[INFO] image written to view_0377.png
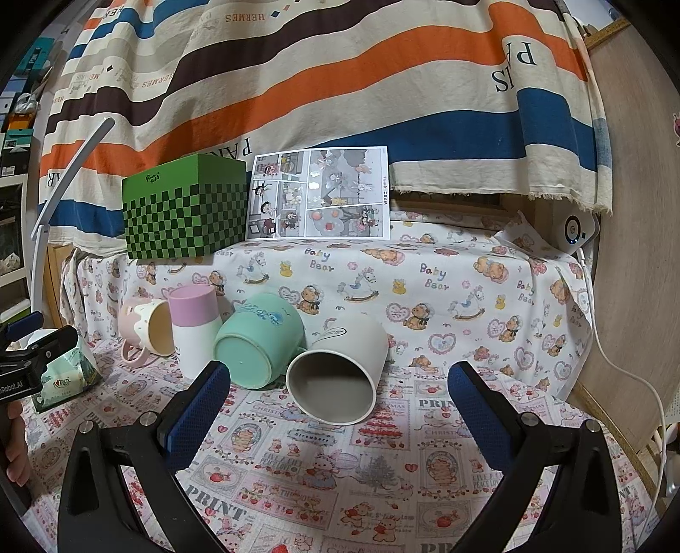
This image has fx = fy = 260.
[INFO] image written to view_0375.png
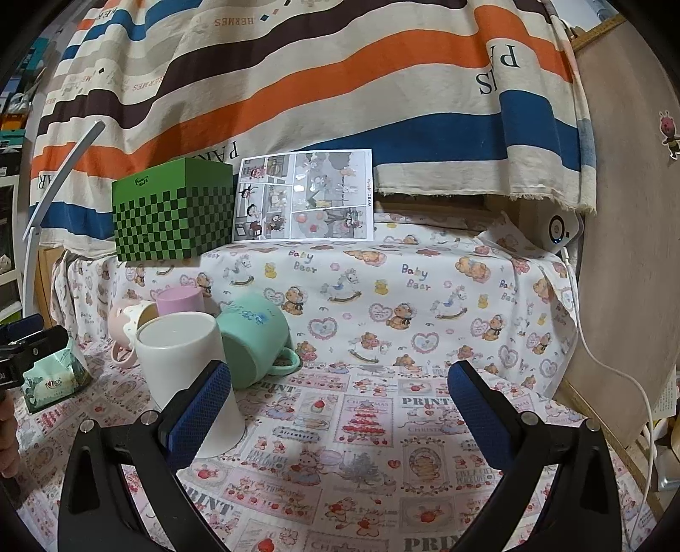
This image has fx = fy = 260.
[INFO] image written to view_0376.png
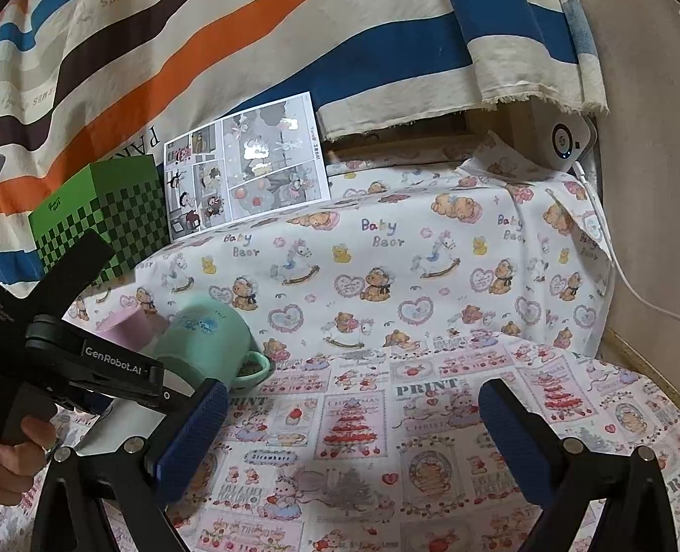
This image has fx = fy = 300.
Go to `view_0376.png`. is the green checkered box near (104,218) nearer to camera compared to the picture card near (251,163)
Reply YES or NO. YES.
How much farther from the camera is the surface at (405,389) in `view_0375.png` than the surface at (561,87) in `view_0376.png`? 115 millimeters.
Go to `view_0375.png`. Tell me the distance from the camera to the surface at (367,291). 302 millimeters.
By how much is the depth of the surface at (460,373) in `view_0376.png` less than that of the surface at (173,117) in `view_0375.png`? 59 millimeters.
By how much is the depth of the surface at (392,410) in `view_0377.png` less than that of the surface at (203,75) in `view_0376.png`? 76 millimeters.
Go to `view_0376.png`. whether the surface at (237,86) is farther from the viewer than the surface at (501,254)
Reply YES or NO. YES.
